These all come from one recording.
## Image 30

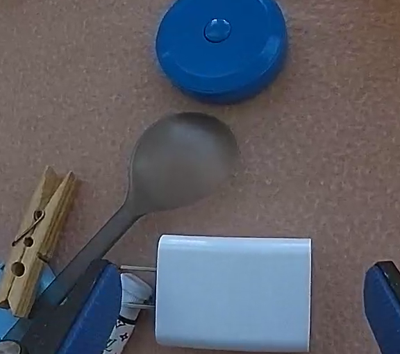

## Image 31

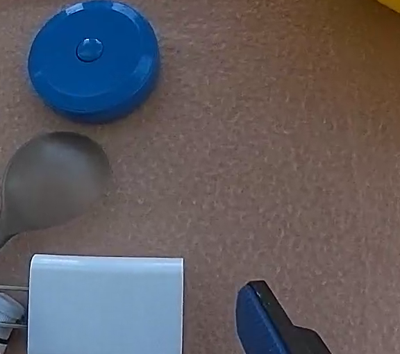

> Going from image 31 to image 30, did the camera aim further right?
no
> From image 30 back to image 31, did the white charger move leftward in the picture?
yes
